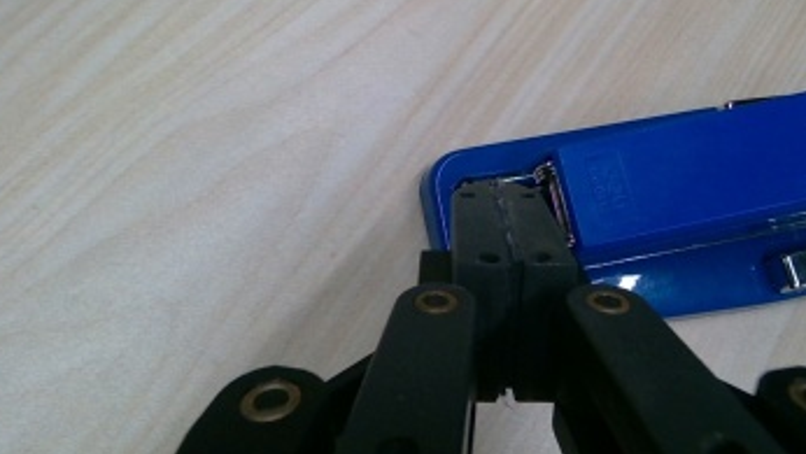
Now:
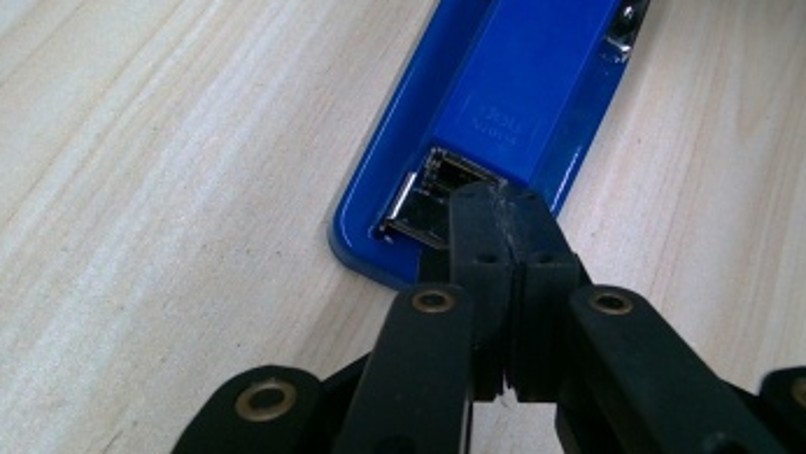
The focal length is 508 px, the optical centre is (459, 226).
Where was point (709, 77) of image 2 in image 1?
out of view
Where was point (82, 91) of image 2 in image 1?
out of view
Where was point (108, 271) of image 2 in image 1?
[522, 112]
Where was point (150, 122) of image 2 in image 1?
[550, 10]
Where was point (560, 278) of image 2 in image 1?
on the gripper
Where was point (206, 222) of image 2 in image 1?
[590, 93]
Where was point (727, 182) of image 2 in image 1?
out of view
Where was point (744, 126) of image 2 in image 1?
out of view
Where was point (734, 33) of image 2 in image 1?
out of view
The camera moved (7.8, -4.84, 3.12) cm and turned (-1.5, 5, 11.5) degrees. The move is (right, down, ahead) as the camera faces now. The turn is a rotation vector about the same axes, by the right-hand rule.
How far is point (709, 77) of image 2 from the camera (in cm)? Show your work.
In image 1: out of view, so can't triangulate
Estimated depth ≈ 16.6 cm
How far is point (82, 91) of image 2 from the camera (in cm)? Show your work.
In image 1: out of view, so can't triangulate
Estimated depth ≈ 12.5 cm
